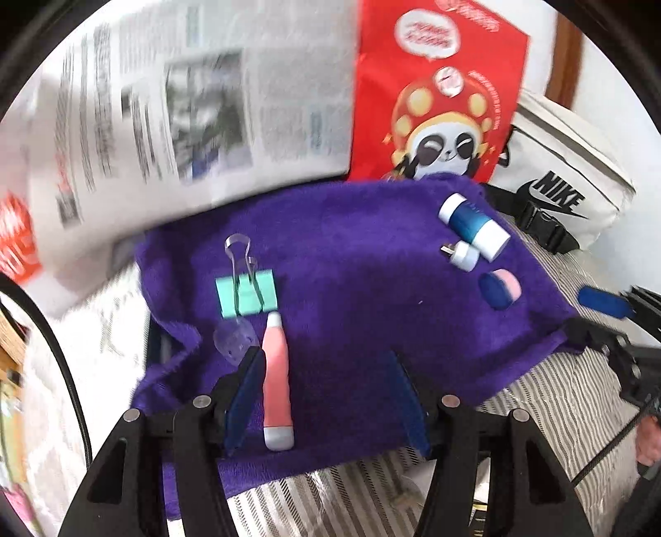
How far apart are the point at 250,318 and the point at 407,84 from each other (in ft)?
0.795

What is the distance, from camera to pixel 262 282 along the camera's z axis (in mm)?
170

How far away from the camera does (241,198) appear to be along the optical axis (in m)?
0.196

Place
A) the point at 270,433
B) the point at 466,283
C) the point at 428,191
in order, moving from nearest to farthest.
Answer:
the point at 270,433, the point at 466,283, the point at 428,191

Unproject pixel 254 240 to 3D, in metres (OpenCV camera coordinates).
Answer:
(-0.062, -0.039, 0.209)

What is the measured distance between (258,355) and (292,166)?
0.531ft

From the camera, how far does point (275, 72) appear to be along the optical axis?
0.139m

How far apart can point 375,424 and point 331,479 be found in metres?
0.043

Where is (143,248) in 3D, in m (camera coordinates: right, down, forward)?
(-0.146, -0.030, 0.164)

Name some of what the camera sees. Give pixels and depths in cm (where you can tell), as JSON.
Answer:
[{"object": "blue-and-white bottle", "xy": [473, 226], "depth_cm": 21.3}, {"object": "newspaper", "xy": [186, 103], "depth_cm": 12.8}, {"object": "purple towel", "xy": [351, 269], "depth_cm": 20.3}, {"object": "small white USB plug", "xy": [463, 255], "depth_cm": 19.8}, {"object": "green binder clip", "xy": [247, 291], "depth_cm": 16.9}, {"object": "clear suction cup", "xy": [234, 341]}]

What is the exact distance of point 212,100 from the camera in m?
0.136

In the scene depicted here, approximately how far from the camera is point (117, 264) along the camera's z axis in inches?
7.62

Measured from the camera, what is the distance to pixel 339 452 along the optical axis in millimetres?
121

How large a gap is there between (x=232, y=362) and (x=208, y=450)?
0.330 ft

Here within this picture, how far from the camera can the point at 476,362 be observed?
158 millimetres

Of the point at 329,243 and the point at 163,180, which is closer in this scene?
the point at 163,180

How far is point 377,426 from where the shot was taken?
5.19 inches

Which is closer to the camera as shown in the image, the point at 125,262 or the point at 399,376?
the point at 399,376
